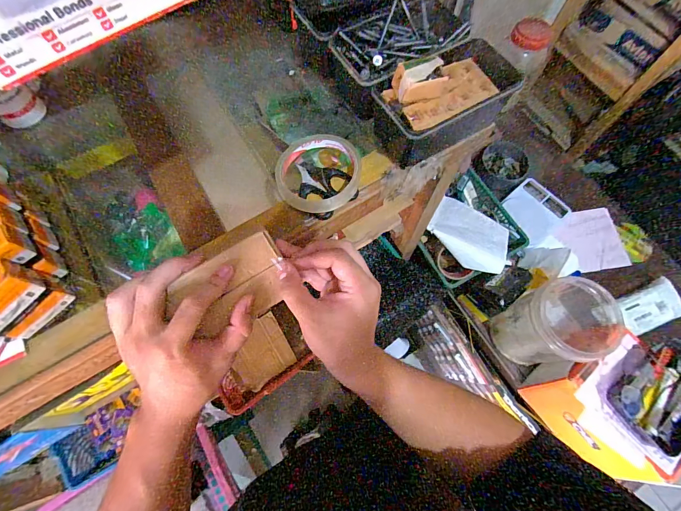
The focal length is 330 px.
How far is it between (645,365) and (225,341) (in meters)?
0.69

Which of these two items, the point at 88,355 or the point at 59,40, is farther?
the point at 88,355

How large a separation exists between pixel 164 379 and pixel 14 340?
17.2 centimetres

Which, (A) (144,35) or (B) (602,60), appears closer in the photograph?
(A) (144,35)

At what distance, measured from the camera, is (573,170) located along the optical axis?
1324 mm

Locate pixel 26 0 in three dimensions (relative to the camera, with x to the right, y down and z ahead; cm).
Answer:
(-10.9, -8.9, 11.5)

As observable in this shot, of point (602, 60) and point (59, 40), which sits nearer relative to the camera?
point (59, 40)

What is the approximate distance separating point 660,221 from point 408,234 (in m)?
0.97

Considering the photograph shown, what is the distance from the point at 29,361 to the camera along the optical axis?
0.30 metres

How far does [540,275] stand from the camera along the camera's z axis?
703 millimetres

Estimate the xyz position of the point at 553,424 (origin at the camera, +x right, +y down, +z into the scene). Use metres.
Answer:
(0.423, 0.337, 0.659)

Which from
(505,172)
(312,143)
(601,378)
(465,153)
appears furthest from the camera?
(505,172)

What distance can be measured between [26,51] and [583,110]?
1530mm

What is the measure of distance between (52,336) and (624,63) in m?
1.52

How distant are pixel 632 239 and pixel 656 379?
0.39 m

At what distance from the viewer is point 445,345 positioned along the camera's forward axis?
3.119ft

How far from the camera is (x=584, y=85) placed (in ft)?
3.84

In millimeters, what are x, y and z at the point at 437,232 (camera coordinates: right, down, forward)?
(200, -48, 685)

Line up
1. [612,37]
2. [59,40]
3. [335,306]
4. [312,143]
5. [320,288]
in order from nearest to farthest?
[59,40] < [335,306] < [320,288] < [312,143] < [612,37]

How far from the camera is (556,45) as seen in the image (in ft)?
3.80

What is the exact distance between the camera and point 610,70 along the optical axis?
1.08 metres

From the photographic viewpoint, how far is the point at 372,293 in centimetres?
26.5

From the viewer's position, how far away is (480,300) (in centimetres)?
69.4
